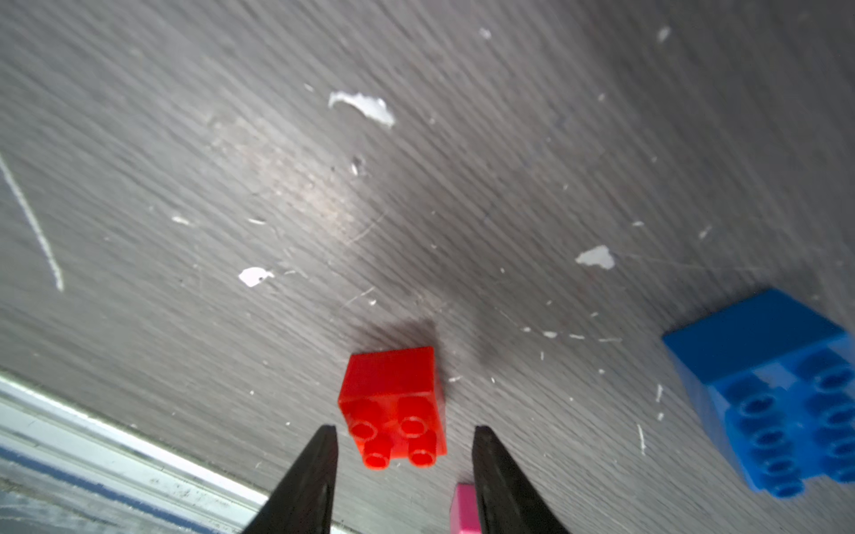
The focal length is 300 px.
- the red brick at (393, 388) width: 0.033 metres
